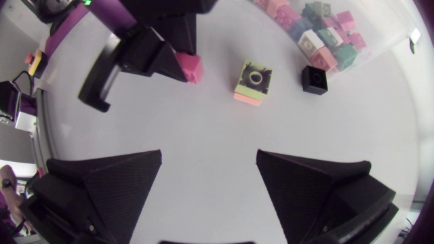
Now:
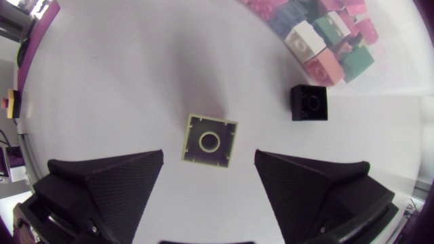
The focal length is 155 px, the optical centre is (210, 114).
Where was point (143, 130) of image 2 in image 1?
[194, 84]
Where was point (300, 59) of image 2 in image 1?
[308, 56]
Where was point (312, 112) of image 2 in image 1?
[316, 83]
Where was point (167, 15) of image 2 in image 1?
[220, 16]
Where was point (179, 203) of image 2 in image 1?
[212, 149]
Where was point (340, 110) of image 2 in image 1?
[338, 95]
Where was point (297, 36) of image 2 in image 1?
[306, 38]
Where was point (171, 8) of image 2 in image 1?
[222, 12]
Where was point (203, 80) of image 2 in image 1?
[244, 58]
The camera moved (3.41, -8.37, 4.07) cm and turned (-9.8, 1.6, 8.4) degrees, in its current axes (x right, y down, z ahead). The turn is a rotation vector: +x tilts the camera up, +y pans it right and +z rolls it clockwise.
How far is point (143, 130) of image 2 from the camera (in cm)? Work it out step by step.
In image 1: (194, 84)
Lens distortion: too large to triangulate
Estimated depth ≈ 14.5 cm
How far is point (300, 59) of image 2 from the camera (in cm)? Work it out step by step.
In image 1: (308, 56)
Lens distortion: too large to triangulate
Estimated depth ≈ 13.3 cm
